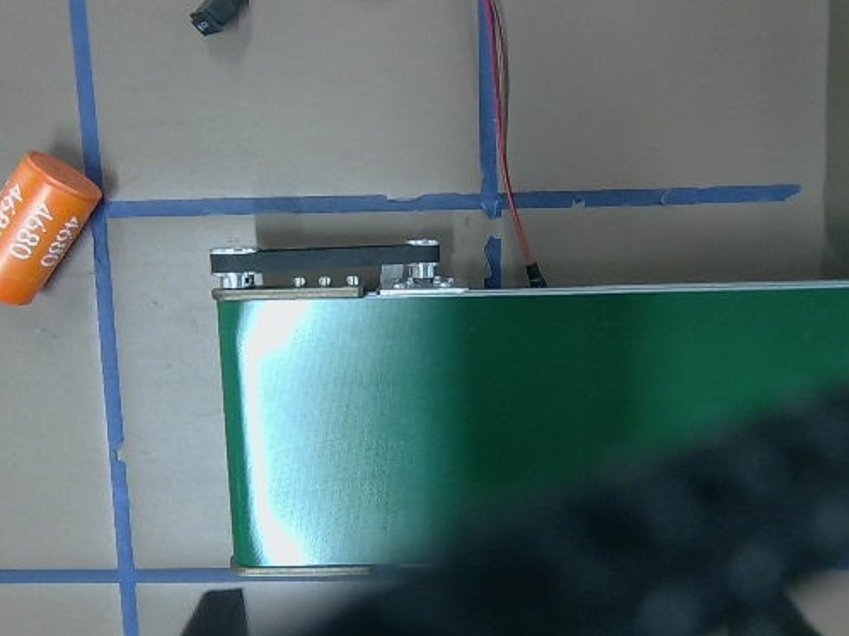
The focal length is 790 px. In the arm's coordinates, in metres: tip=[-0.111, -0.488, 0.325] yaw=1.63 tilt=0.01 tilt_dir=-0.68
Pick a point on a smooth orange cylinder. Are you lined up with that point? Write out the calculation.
Smooth orange cylinder: pixel (45, 203)
Where the gripper would land: (448, 369)
Error right in the picture ≈ -0.223 m
Error up in the picture ≈ 0.092 m
Picture right, in the arm's axes = (cos(yaw), sin(yaw)) = (cos(1.63), sin(1.63)) = (-0.059, 0.998)
Picture up, in the arm's axes = (-sin(yaw), cos(yaw)) = (-0.998, -0.059)
Move = error right × picture right + error up × picture up = -0.223 × (-0.059, 0.998) + 0.092 × (-0.998, -0.059) = (-0.079, -0.228) m
Target = tip + move = (-0.111, -0.488) + (-0.079, -0.228) = (-0.190, -0.716) m
Distance to move = √((-0.079)² + (-0.228)²) = 0.241 m
Lined up (within 0.02 m)? 0.241 ≥ 0.02, so no
